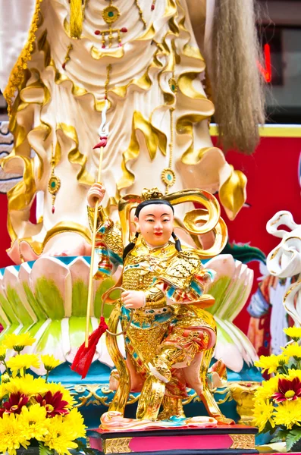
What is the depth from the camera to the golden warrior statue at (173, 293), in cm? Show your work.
Edge pixels: (157, 190), (166, 418)
Real size parallel to the image plane ≈ 36.8 cm
Size in the image = √((166 - 157)² + (418 - 190)²) = 228 px
Focal length ≈ 2350 px
Depth = focal length × real size / size in the image = 2350 × 36.8 / 228 = 379.3 cm
